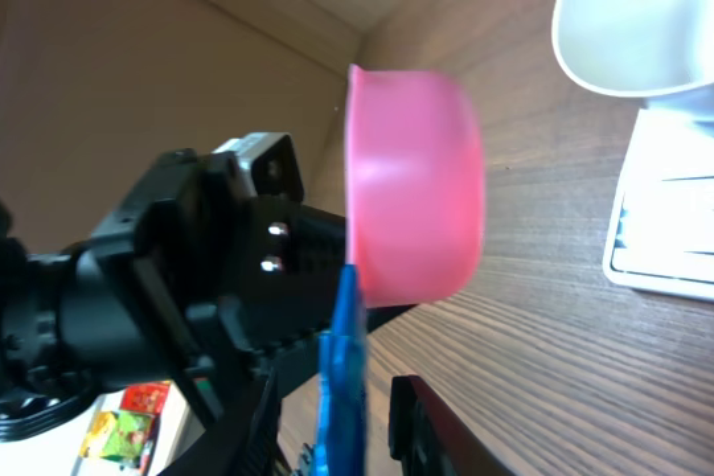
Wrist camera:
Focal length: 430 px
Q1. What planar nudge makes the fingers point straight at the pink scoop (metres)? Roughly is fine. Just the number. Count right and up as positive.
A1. 0.02, 0.05

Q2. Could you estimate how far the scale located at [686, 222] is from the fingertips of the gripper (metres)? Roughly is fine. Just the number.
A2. 0.23

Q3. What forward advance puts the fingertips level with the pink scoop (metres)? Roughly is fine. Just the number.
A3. 0.03

